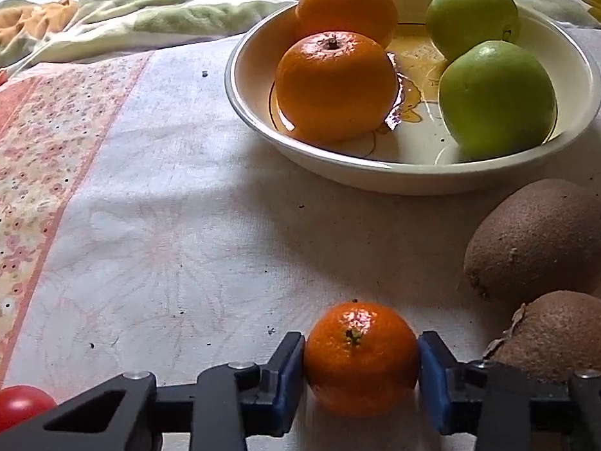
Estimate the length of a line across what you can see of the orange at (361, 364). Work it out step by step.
Physical span ≈ 3.2 cm
Opposite edges: (361, 302), (361, 415)
Span in the image = 415 - 302 = 113 px
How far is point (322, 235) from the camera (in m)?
0.21
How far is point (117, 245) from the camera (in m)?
0.21
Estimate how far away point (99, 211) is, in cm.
22.3
